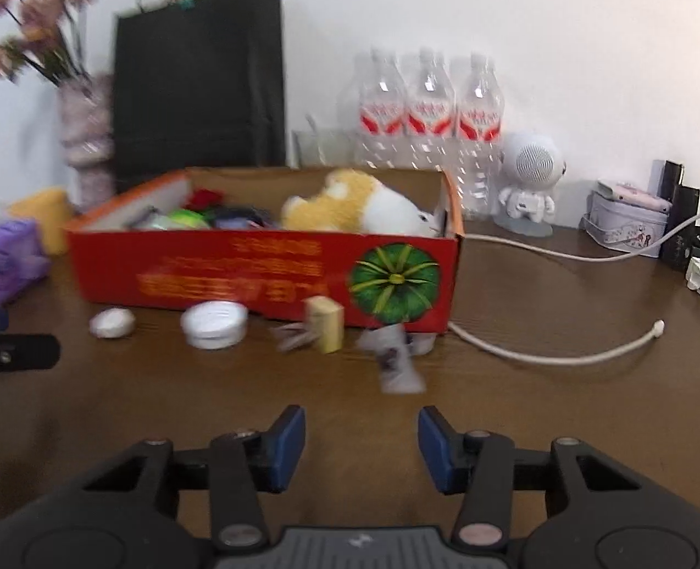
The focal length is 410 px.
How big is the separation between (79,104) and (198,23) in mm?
249

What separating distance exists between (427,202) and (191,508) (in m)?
0.399

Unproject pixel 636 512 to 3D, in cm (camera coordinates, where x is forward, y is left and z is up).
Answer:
(4.9, -4.9, -3.8)

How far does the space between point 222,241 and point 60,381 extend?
158 mm

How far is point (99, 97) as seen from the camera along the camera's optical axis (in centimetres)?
51.6

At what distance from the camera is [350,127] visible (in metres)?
0.569

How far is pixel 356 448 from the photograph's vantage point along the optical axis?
0.647ft

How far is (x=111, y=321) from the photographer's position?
0.918 ft

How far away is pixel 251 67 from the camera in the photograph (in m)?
0.450

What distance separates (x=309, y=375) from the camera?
24.9 centimetres

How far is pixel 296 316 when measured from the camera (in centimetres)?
29.3

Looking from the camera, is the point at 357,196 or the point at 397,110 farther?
the point at 397,110

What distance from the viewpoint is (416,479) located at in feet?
0.586

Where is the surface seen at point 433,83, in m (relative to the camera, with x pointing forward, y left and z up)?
(0.486, -0.107, 0.267)

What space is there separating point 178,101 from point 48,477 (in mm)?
488

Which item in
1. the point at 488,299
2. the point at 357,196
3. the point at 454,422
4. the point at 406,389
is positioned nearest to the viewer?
the point at 454,422

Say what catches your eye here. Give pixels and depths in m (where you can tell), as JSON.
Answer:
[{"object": "little tan block", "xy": [327, 331], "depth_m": 0.263}, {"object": "water bottles", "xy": [426, 114]}]

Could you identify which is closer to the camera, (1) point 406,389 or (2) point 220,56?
(1) point 406,389
